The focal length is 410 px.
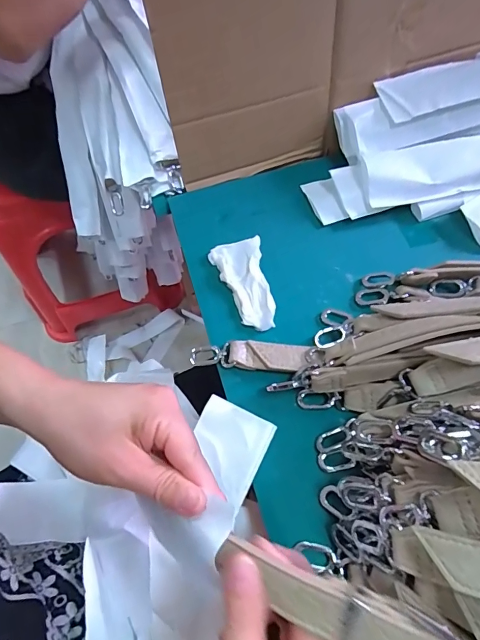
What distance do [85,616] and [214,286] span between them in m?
0.282

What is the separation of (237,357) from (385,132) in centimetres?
27.4

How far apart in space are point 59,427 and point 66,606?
176 mm

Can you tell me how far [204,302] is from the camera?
384 millimetres

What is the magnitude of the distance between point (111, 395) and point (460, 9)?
471 mm

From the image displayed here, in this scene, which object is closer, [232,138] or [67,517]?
[67,517]

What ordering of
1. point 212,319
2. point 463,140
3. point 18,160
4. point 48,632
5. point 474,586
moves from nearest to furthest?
1. point 474,586
2. point 48,632
3. point 212,319
4. point 463,140
5. point 18,160

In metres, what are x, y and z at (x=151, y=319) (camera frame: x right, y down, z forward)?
(-0.260, -0.001, 1.198)

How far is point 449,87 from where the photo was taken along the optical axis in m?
0.392

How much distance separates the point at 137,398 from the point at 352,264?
9.83 inches

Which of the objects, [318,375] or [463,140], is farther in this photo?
[463,140]

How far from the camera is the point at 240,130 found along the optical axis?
1.360 ft

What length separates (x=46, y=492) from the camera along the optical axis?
38.2cm

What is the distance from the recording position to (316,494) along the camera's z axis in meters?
0.303

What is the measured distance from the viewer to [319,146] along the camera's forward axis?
0.456 meters

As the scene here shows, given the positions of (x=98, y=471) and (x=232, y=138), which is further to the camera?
(x=232, y=138)

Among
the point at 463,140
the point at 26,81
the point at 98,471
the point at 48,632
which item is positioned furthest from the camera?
the point at 26,81

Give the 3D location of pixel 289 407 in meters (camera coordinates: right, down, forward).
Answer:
(0.040, 0.072, 0.334)

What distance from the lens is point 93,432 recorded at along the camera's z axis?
226mm

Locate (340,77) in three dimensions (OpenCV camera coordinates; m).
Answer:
(0.100, -0.241, 0.404)

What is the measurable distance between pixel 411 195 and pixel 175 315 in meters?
0.855

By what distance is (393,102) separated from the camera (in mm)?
405

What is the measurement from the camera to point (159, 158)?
1.448ft
